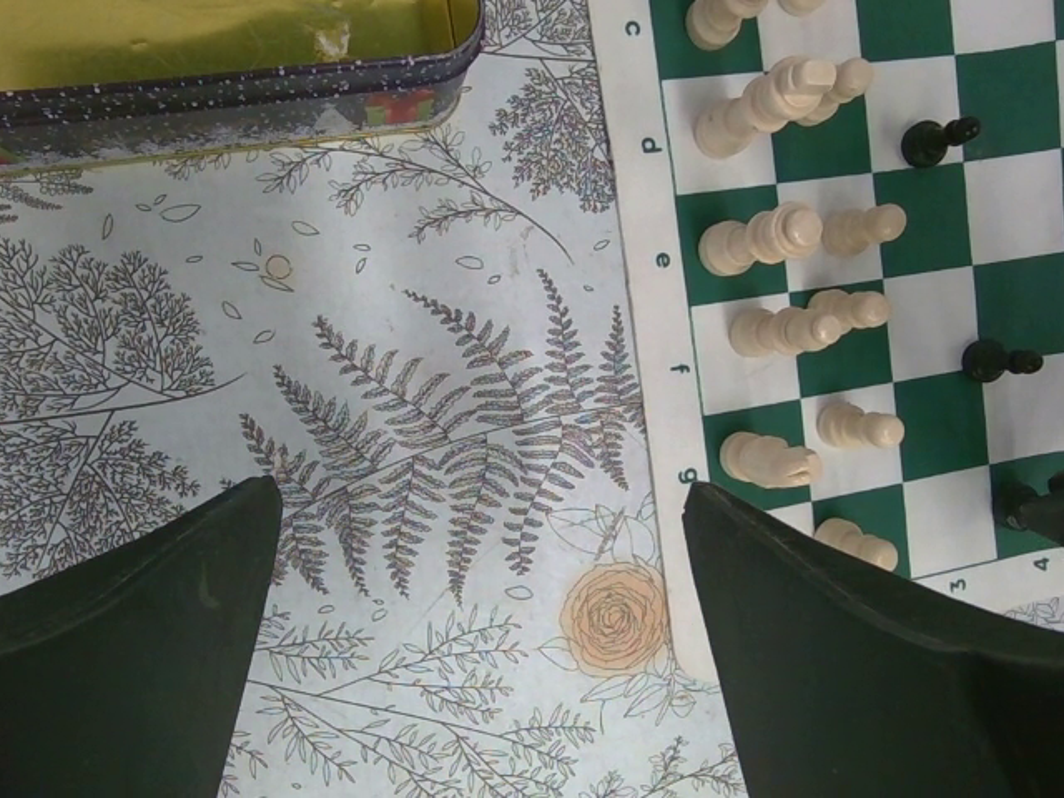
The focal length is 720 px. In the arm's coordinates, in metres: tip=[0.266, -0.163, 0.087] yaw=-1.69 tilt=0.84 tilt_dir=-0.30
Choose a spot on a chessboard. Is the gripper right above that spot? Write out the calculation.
Chessboard: pixel (1043, 250)
Going straight down, the gripper lands at: (442, 452)
Error right in the picture ~ 0.221 m
Error up in the picture ~ 0.070 m
Picture right, in the arm's axes = (cos(yaw), sin(yaw)) = (cos(-1.69), sin(-1.69)) = (-0.119, -0.993)
Picture up, in the arm's axes = (-sin(yaw), cos(yaw)) = (0.993, -0.119)
Move = error right * picture right + error up * picture up = 0.221 * (-0.119, -0.993) + 0.070 * (0.993, -0.119) = (0.043, -0.228) m
Goal = tip + move = (0.266, -0.163) + (0.043, -0.228) = (0.309, -0.391) m
Length of the move = sqrt(0.043**2 + (-0.228)**2) = 0.232 m
Lined up (within 0.02 m)? 0.232 >= 0.02, so no
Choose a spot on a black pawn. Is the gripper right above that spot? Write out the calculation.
Black pawn: pixel (930, 137)
Going straight down, the gripper lands at: (442, 452)
Error right in the picture ~ 0.166 m
Error up in the picture ~ 0.105 m
Picture right, in the arm's axes = (cos(yaw), sin(yaw)) = (cos(-1.69), sin(-1.69)) = (-0.119, -0.993)
Picture up, in the arm's axes = (-sin(yaw), cos(yaw)) = (0.993, -0.119)
Move = error right * picture right + error up * picture up = 0.166 * (-0.119, -0.993) + 0.105 * (0.993, -0.119) = (0.085, -0.177) m
Goal = tip + move = (0.266, -0.163) + (0.085, -0.177) = (0.351, -0.340) m
Length of the move = sqrt(0.085**2 + (-0.177)**2) = 0.196 m
Lined up (within 0.02 m)? 0.196 >= 0.02, so no
